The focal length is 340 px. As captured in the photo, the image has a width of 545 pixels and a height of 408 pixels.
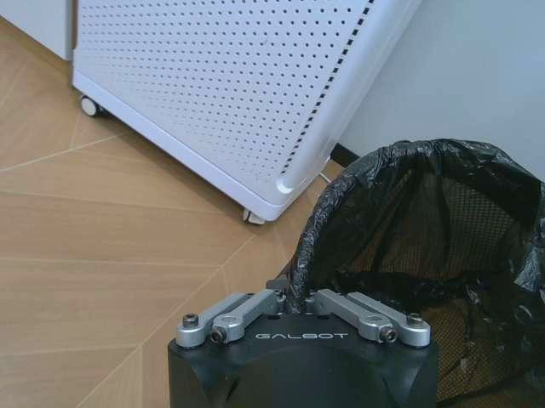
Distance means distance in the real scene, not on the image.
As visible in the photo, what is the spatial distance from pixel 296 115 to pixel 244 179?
16.8 cm

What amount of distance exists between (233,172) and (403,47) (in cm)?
60.0

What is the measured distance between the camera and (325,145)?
2.134 feet

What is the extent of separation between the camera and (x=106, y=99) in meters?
0.717

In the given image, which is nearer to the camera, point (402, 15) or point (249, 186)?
point (402, 15)

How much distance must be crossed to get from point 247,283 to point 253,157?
0.230m

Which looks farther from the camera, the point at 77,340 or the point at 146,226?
the point at 146,226

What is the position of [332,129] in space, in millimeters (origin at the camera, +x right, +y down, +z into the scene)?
(106, -138, 597)

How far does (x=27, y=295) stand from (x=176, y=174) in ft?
1.242

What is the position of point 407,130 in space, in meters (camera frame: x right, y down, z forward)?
(0.388, -0.221, 0.965)

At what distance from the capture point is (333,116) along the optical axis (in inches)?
21.21

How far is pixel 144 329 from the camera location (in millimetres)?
481

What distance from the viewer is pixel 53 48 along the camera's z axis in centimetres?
76.3

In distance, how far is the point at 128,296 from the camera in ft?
1.665

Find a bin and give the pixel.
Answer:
(383,229)

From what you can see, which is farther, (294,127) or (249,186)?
(249,186)

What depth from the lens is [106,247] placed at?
553 millimetres

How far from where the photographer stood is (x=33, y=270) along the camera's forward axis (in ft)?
1.573
